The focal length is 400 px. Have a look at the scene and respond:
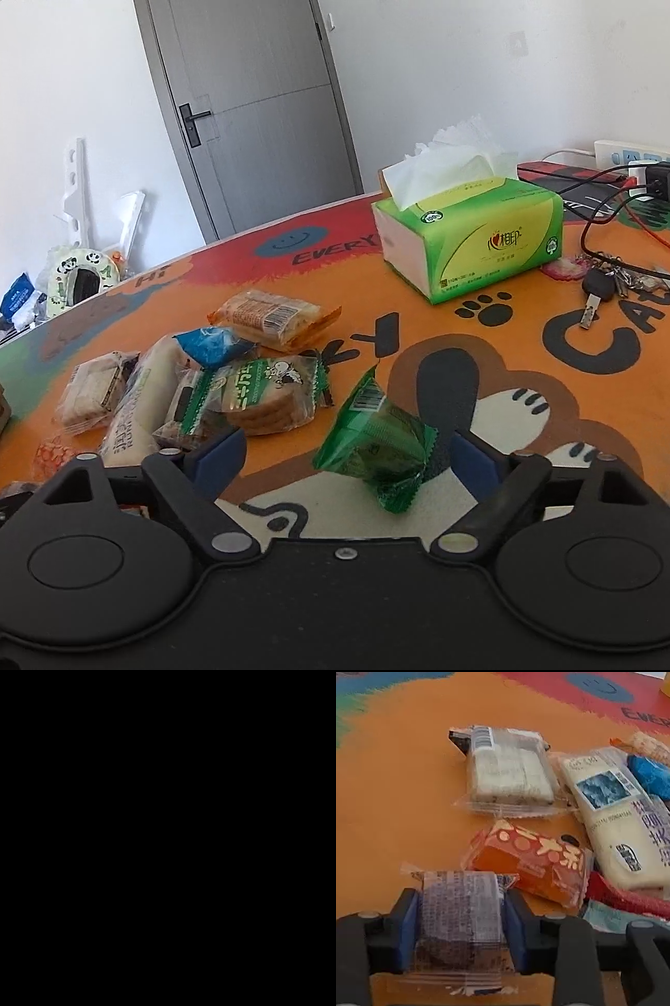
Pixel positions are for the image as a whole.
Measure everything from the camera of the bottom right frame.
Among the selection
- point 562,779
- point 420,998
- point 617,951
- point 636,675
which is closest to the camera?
point 617,951

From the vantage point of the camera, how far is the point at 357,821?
202 mm

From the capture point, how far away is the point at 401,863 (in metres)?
0.190

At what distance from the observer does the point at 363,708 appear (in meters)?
0.291

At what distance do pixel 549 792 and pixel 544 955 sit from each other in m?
0.135

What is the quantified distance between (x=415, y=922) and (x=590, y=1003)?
2.91 inches

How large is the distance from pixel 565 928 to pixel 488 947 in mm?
42

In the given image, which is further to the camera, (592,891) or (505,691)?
(505,691)

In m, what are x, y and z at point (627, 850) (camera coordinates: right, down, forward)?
(0.064, 0.007, 0.199)

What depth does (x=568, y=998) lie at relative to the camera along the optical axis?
70 millimetres

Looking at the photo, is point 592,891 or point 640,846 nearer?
point 592,891

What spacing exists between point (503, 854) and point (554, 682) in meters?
0.326

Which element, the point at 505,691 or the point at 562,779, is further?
the point at 505,691

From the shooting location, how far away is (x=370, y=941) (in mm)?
99

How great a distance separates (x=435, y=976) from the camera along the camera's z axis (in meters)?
0.137

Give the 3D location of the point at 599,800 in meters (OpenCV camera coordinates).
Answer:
(0.057, -0.022, 0.229)

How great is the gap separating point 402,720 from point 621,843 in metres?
0.190

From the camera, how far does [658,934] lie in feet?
0.316

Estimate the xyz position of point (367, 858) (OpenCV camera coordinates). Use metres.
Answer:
(-0.066, 0.010, 0.186)

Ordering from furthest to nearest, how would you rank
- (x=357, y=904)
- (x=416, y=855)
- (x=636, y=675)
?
(x=636, y=675) → (x=416, y=855) → (x=357, y=904)

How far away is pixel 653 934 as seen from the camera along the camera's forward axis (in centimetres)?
9.7

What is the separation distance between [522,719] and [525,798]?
0.468 ft

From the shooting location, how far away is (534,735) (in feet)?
0.832
